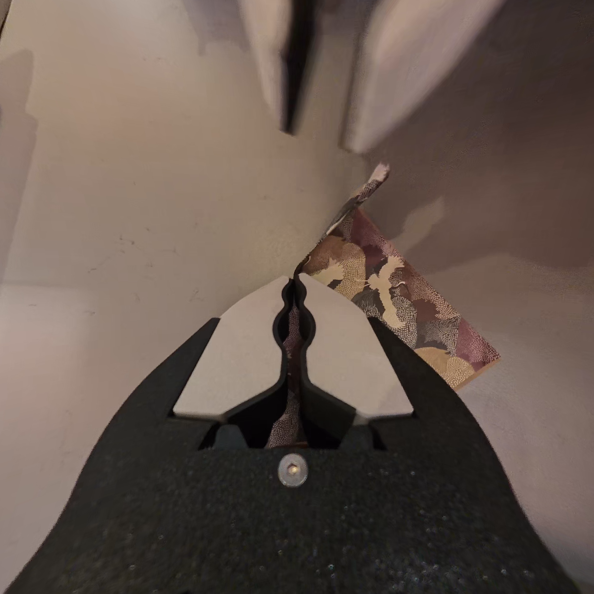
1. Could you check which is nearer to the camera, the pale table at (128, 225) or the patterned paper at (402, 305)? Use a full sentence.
Looking at the pale table at (128, 225) and the patterned paper at (402, 305), what sits nearer the lens is the patterned paper.
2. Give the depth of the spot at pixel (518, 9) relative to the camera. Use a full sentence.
Relative to the camera, the spot at pixel (518, 9) sits at a depth of 13.8 cm.
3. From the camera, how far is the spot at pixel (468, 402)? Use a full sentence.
The camera's distance to the spot at pixel (468, 402) comes out to 12.1 cm.
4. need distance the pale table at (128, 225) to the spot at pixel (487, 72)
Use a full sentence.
The distance from the pale table at (128, 225) to the spot at pixel (487, 72) is 23.9 cm.
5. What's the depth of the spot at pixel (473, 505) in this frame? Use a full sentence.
The distance from the camera to the spot at pixel (473, 505) is 4.4 cm.
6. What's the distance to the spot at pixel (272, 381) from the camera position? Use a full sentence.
Along the camera's viewing axis, the spot at pixel (272, 381) is 7.1 cm out.
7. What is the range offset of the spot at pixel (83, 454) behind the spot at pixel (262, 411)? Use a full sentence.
The extra depth of the spot at pixel (83, 454) over the spot at pixel (262, 411) is 9.4 cm.
